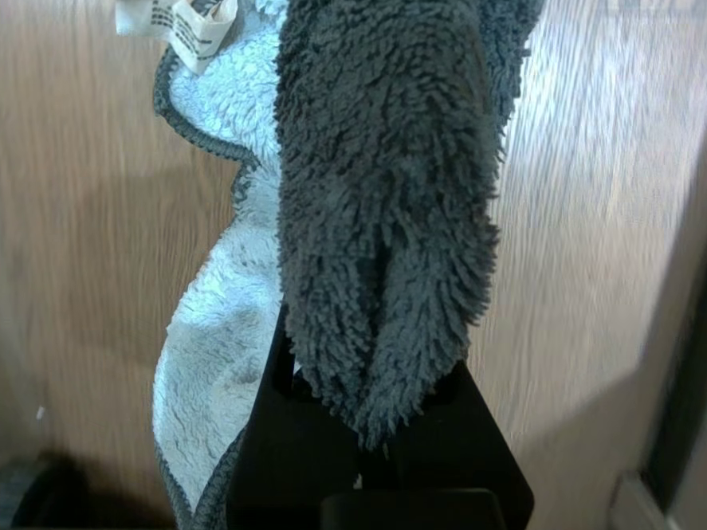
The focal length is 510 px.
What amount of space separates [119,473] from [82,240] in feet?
0.91

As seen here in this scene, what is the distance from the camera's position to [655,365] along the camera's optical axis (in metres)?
0.52

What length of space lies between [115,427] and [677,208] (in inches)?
23.13

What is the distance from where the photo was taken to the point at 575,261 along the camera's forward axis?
48.1cm

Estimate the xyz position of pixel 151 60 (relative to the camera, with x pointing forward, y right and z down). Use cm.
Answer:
(40.8, -16.9, -17.1)

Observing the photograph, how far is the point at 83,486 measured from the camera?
555 millimetres

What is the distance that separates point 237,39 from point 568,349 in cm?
46.8

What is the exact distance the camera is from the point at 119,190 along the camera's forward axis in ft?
1.46

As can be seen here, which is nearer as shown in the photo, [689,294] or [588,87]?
[588,87]

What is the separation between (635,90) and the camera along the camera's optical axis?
0.43m

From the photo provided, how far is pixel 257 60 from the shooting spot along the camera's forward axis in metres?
0.14

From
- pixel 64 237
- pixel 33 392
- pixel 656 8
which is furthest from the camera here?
pixel 33 392

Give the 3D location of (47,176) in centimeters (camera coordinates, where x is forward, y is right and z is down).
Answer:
(43.9, -27.9, -8.1)

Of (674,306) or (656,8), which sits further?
(674,306)

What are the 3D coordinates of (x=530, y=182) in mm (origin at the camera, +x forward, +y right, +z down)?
(454, 149, -72)

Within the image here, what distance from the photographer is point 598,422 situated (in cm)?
54.8

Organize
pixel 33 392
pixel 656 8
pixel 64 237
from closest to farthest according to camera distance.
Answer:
1. pixel 656 8
2. pixel 64 237
3. pixel 33 392

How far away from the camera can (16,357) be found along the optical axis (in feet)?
1.66

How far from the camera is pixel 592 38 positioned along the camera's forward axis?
16.35 inches

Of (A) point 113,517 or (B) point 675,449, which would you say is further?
(A) point 113,517

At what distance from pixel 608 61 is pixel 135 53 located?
384 mm

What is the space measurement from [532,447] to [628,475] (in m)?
0.10

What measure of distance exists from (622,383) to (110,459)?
1.794ft
